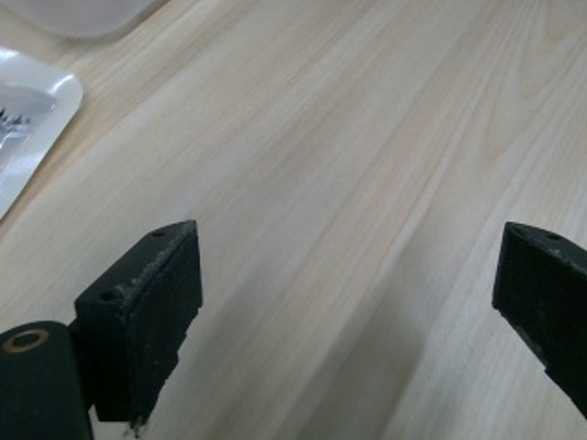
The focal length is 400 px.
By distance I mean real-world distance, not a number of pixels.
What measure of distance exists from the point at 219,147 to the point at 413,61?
0.304 feet

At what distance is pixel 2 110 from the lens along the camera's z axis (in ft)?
0.436

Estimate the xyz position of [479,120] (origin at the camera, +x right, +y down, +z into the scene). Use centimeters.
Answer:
(7.7, -4.1, 15.9)

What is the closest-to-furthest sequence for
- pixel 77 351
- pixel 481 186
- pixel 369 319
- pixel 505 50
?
1. pixel 77 351
2. pixel 369 319
3. pixel 481 186
4. pixel 505 50

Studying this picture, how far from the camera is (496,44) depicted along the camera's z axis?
6.98 inches

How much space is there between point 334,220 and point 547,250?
0.235 feet

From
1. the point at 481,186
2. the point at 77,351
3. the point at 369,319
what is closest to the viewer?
the point at 77,351

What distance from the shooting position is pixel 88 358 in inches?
2.49

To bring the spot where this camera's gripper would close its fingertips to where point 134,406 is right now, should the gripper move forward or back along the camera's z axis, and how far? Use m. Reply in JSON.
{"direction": "back", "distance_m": 0.053}

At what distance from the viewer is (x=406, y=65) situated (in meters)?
0.168

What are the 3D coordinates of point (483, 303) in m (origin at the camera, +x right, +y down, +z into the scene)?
(0.063, 0.028, 0.128)

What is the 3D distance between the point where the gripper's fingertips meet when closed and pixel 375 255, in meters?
0.023

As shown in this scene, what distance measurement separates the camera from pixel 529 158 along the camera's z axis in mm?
153

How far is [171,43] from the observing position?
0.163 metres

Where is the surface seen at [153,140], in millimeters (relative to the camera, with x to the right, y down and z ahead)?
(-50, -28, 144)

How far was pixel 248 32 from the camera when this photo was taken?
168 mm

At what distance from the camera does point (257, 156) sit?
14.4cm

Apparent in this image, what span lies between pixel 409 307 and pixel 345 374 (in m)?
0.030

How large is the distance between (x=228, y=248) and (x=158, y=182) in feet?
0.111

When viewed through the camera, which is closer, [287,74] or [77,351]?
[77,351]

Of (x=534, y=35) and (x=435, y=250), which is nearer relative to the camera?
(x=435, y=250)

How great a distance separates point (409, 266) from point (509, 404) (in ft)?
0.164

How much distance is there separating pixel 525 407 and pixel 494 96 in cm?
12.1

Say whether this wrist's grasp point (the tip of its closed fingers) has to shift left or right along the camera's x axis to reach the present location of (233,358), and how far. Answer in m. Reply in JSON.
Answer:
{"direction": "left", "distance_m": 0.033}

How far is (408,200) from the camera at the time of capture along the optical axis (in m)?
0.142

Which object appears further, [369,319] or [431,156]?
[431,156]

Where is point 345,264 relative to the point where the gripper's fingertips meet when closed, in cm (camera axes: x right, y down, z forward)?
(0.2, 0.7, 1.7)
